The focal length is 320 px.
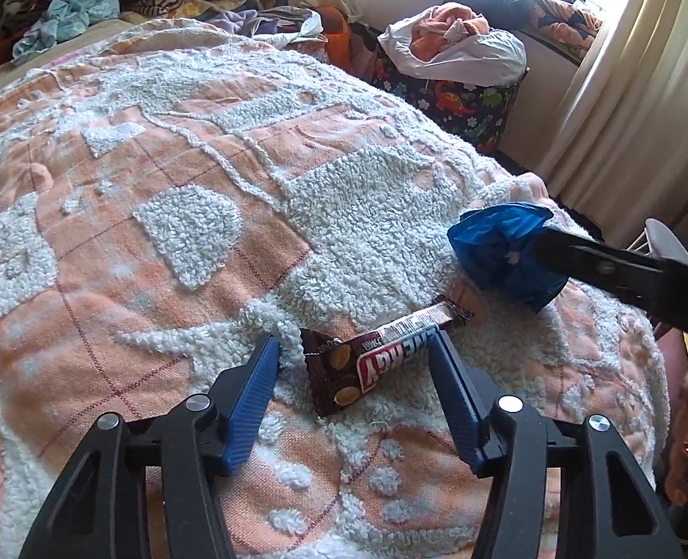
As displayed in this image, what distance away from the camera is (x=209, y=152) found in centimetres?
16.5

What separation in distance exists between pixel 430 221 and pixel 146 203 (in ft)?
0.52

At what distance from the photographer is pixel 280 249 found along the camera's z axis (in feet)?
0.47

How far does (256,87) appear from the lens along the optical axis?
0.756ft

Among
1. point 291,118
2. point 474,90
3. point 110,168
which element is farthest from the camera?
point 474,90

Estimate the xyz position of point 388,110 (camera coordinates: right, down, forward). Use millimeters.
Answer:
(35, -135, 229)

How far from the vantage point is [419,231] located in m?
0.17

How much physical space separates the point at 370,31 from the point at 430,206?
149.5cm

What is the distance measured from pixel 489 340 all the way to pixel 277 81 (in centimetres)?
26.1

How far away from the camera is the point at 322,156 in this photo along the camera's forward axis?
0.589ft

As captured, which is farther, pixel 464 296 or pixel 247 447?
pixel 464 296

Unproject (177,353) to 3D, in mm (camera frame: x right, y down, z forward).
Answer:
(-59, 26, 101)

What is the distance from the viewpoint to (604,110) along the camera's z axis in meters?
0.72

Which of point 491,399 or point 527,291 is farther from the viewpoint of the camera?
point 527,291

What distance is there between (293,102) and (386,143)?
83 mm

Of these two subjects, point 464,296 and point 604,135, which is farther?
point 604,135

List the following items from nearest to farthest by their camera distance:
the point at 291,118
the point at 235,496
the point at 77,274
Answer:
1. the point at 235,496
2. the point at 77,274
3. the point at 291,118

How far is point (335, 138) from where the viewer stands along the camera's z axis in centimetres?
19.3

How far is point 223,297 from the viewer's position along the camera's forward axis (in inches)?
4.76

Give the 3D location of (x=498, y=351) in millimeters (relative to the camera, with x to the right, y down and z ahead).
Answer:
(75, 36, 142)

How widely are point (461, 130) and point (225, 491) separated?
41.97 inches

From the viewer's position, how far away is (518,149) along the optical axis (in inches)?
44.73

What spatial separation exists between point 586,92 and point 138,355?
4.202 feet
